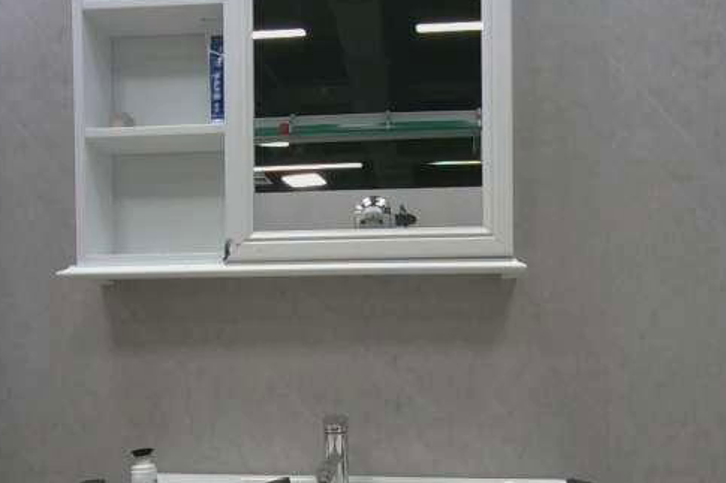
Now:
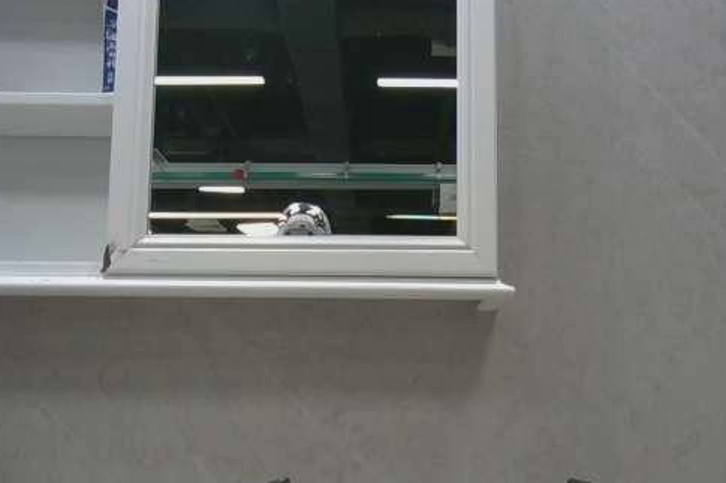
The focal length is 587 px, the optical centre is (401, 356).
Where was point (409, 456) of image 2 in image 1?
[450, 391]
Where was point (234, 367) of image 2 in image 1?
[317, 326]
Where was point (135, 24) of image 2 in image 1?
[238, 69]
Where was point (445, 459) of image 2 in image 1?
[477, 393]
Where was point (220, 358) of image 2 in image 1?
[307, 319]
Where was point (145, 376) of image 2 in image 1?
[252, 334]
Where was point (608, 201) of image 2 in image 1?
[607, 188]
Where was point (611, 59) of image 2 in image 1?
[612, 68]
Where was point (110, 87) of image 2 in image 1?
[217, 115]
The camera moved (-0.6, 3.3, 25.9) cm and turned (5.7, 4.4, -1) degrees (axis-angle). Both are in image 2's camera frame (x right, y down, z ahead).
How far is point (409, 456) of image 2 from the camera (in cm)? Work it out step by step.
Match in image 1: (450, 391)
Lens distortion: small
Corrected for the turn = (450, 391) rotated by (-5.7, -4.4, 1) degrees = (404, 450)
Disparity in y = 450 - 456 = -6 px, too small to triangulate
Depth ≈ 81.2 cm
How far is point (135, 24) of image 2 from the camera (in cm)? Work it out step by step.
Match in image 1: (238, 69)
Lens distortion: small
Corrected for the turn = (238, 69) rotated by (-5.7, -4.4, 1) degrees = (201, 129)
Disparity in y = 129 - 24 = 105 px
Pixels from centre = 129 - 356 = -227 px
Depth = (focal length * move down - pixels from centre * move ahead) / disparity = (587 * 3.3 - (-227) * 25.9) / 105 = (1937.1 - (-5879.3)) / 105 = 7816.4 / 105 = 74.4 cm
